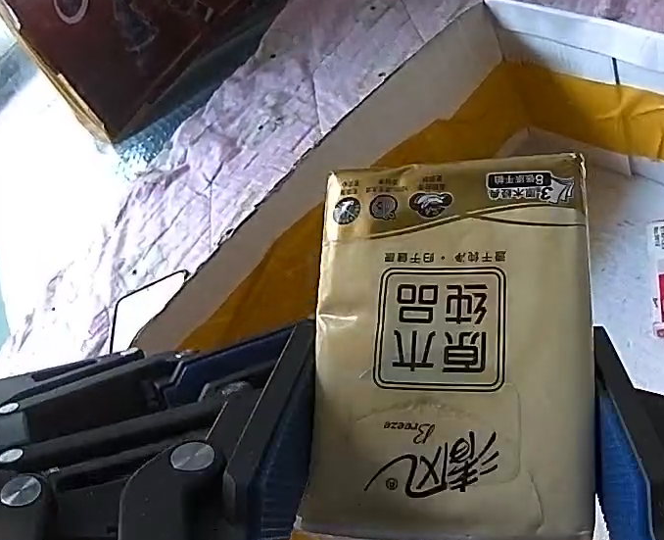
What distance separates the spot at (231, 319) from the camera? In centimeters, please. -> About 34.1 cm.
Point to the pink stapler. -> I don't see the pink stapler anywhere in the frame.
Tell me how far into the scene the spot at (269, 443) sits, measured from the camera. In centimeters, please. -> About 8.6 cm.
